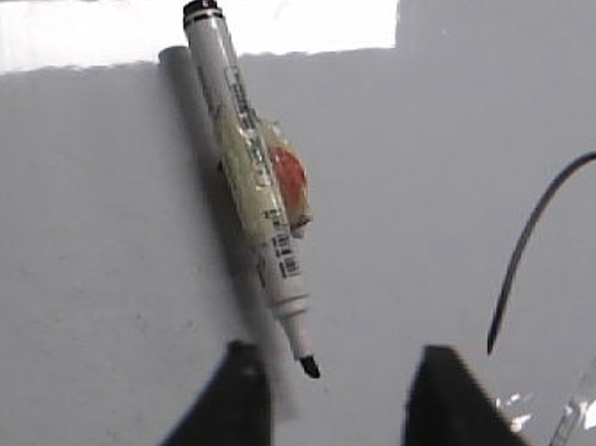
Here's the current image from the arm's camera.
- max dimension of the marker at (x=246, y=162): 13 cm
